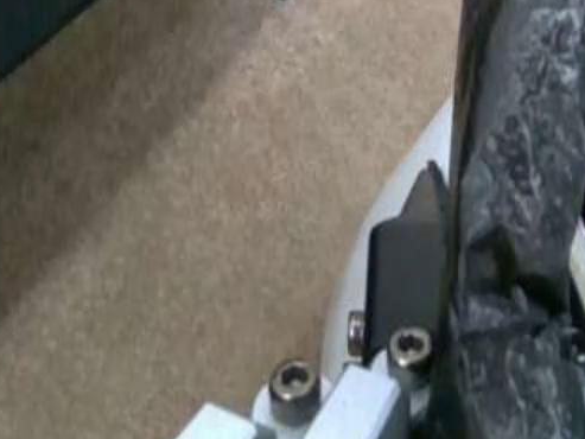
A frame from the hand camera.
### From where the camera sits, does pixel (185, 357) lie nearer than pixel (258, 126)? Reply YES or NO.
YES

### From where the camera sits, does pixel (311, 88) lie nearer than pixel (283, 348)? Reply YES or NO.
NO

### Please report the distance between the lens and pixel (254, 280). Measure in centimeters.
47.4 cm

